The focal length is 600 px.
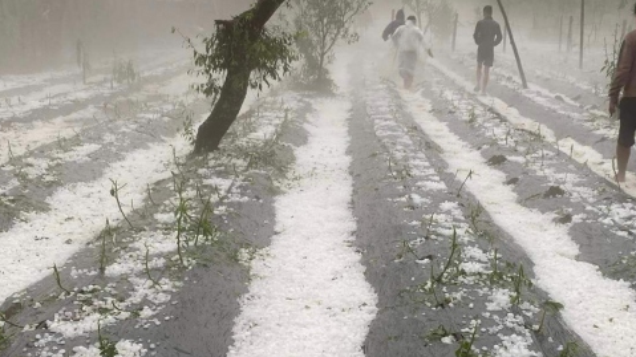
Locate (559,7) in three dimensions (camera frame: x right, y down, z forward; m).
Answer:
(17.53, -12.45, 41.50)

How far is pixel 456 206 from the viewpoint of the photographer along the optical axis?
22.0 ft

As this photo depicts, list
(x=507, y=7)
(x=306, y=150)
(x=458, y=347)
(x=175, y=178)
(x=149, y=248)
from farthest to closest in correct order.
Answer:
(x=507, y=7), (x=306, y=150), (x=175, y=178), (x=149, y=248), (x=458, y=347)

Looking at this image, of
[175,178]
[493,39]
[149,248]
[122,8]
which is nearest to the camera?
[149,248]

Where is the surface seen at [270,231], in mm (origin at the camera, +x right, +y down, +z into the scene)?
(-482, 557, 6556)

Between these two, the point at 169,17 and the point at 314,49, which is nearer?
the point at 314,49

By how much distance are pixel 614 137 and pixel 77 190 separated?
28.0ft

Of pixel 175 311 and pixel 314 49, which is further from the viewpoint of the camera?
pixel 314 49

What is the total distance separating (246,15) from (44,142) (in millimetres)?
4385

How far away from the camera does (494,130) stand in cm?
1115

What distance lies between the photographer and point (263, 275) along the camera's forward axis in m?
5.42

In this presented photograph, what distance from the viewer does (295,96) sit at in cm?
1701

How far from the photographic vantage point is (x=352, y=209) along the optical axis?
7.42m

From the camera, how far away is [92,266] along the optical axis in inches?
203

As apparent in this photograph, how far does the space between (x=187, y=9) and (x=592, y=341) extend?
126 ft

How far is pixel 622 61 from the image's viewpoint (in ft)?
22.5

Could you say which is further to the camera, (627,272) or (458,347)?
(627,272)

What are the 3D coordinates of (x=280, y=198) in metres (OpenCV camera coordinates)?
(-0.45, 0.25, 7.84)

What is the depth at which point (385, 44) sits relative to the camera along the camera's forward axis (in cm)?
3929

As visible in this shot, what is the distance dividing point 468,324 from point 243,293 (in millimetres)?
1876

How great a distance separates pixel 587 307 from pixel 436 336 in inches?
62.5

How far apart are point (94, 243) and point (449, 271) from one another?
326 centimetres

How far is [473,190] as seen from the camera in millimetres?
8013
